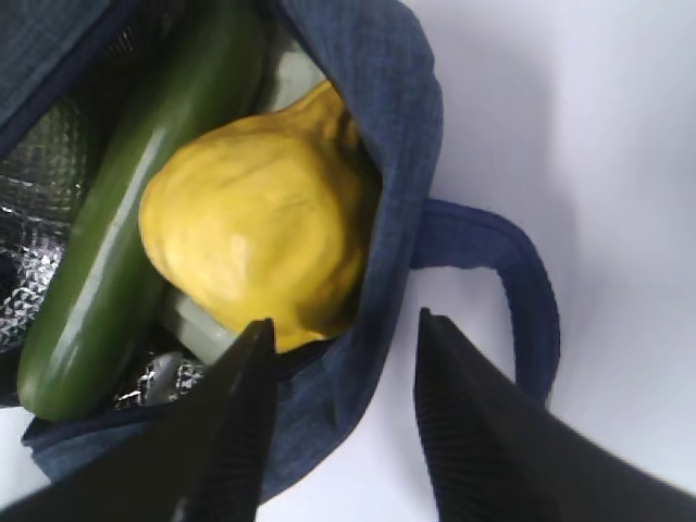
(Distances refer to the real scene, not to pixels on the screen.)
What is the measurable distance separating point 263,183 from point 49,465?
12.7 cm

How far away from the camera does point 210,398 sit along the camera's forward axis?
3.29 inches

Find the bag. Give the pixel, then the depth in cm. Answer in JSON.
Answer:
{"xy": [397, 163], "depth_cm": 12.1}

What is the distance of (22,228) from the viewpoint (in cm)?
21.2

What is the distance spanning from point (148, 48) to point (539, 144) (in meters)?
0.152

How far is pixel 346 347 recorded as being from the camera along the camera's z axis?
0.131m

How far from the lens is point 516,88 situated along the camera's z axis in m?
0.226

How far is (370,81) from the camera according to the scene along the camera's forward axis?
0.125 m

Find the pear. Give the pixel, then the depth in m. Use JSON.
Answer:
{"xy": [256, 233], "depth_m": 0.128}

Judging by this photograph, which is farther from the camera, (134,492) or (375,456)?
(375,456)

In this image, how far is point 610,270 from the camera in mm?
190

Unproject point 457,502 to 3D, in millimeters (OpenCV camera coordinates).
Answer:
(17, 43, 88)

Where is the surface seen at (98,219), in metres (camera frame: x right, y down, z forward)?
(-0.090, -0.008, 0.193)

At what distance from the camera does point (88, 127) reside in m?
0.193

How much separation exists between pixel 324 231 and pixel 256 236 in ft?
0.055

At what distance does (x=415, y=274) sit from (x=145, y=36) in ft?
0.468

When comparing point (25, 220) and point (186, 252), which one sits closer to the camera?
point (186, 252)

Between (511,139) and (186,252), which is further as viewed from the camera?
(511,139)

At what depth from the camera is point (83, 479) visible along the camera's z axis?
64mm
